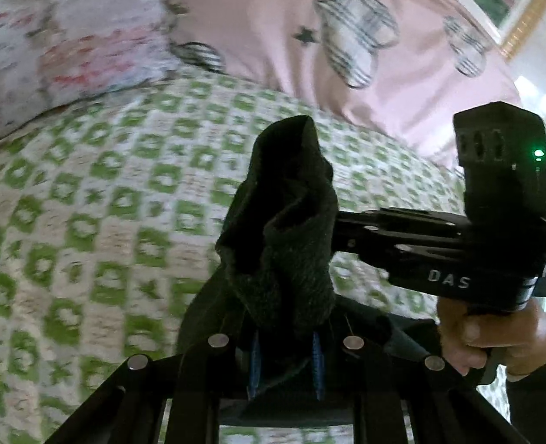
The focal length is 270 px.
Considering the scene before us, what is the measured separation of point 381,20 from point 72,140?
0.563 m

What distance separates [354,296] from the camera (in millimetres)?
327

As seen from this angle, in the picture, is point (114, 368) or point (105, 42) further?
point (105, 42)

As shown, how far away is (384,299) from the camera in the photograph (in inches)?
13.30

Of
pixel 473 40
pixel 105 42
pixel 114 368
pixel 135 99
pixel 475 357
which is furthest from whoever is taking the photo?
pixel 473 40

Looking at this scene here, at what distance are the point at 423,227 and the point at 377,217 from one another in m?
0.034

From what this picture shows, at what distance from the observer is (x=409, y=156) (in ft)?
1.957

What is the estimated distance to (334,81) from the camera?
0.465 m

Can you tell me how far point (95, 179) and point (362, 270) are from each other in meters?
0.369

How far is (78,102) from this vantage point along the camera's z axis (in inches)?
11.11

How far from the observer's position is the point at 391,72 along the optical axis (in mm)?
462

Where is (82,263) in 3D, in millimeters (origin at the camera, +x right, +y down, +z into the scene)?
(-186, 40, 212)

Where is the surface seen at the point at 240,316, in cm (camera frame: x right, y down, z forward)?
(-1.2, 3.3, 8.9)

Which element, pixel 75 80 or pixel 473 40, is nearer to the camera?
pixel 75 80

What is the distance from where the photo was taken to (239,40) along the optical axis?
0.404 m

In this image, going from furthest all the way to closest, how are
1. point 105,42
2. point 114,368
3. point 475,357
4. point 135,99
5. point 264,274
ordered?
point 135,99 > point 105,42 > point 114,368 > point 475,357 > point 264,274

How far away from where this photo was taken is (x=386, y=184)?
512mm

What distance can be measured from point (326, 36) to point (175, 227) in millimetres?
410

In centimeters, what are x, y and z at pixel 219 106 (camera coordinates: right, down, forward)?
(-8.8, -18.7, 40.4)

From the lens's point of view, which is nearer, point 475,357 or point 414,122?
point 475,357

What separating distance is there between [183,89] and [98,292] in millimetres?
341

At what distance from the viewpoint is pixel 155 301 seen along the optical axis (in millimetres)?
229

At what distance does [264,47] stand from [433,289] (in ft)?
1.571
